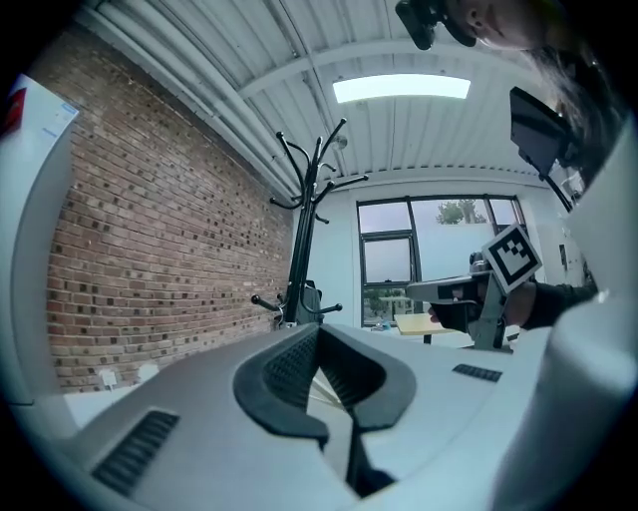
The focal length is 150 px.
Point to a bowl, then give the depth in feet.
I don't see a bowl.

Along the viewing direction, how far away is the point at (448, 182)?
Roughly 6.7 ft from the viewpoint.

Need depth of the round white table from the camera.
I can't answer that: there isn't a round white table in the photo.

Find the rack and give the pixel.
(298, 240)

i need the depth for the point at (330, 174)
Depth: 7.9 ft.

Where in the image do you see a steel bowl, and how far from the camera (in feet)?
I can't spot any steel bowl.

